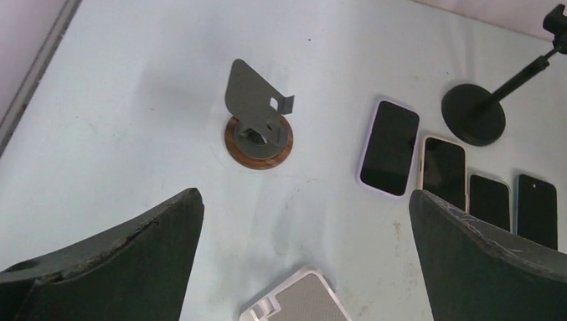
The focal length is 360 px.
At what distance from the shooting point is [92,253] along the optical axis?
8.7 centimetres

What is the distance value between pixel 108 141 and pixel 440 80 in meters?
0.521

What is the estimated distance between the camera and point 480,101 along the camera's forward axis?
0.571 m

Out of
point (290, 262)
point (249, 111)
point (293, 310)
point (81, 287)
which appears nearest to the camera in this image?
point (81, 287)

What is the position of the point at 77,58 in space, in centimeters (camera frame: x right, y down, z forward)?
(-27.8, -13.9, 50.5)

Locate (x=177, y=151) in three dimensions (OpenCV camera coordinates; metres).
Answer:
(-0.136, -0.012, 0.479)

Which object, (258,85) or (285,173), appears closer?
(258,85)

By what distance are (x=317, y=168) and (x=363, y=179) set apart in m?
0.065

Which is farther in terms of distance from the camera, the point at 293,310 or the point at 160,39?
the point at 160,39

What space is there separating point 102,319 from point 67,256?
0.054 feet

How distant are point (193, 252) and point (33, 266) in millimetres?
67

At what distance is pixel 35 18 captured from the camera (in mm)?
496

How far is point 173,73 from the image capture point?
0.520 m

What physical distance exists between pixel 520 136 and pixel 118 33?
2.164 feet

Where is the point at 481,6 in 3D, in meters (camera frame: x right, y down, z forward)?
(0.379, -0.294, 0.653)

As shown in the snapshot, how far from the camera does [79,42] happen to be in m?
0.513

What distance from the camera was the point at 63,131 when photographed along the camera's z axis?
46.6cm

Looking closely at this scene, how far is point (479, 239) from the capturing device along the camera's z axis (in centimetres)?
8.7

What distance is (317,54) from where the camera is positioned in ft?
1.884

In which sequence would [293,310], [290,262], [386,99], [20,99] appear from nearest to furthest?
[293,310] → [290,262] → [20,99] → [386,99]

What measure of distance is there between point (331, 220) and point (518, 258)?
0.409 metres

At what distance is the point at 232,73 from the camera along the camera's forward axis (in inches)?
15.18

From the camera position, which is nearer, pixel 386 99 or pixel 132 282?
pixel 132 282
